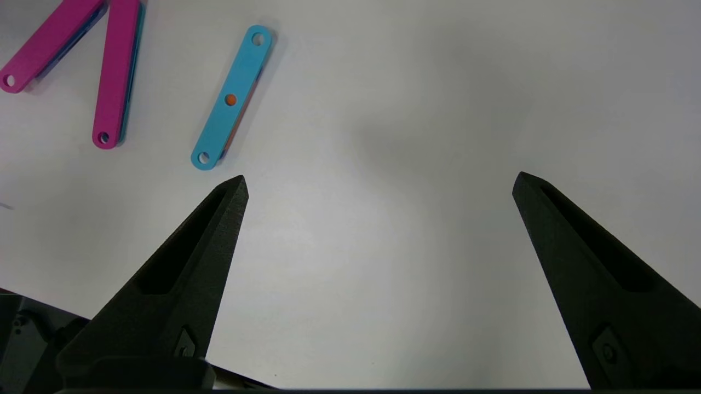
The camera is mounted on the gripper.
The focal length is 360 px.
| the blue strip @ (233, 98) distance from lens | 11.0 inches |
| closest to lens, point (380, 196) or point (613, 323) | Point (613, 323) |
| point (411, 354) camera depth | 12.0 inches |
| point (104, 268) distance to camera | 12.1 inches |
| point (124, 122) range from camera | 11.5 inches |
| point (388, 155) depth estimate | 11.2 inches |
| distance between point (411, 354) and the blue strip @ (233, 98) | 10.1 inches |
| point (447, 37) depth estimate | 10.8 inches |
